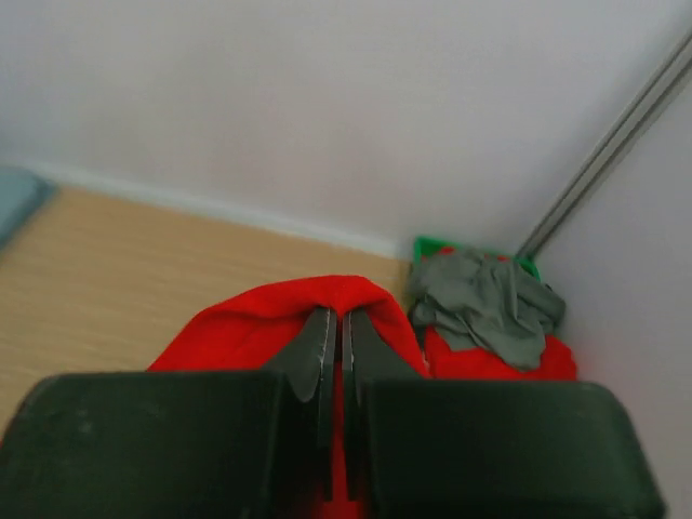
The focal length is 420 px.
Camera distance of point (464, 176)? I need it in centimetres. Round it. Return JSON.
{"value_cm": 72}
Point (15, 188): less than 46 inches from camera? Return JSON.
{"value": true}
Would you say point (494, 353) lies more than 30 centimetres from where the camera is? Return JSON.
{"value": true}
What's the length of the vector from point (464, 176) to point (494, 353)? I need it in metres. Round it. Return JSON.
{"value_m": 0.30}
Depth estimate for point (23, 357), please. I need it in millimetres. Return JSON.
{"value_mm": 566}
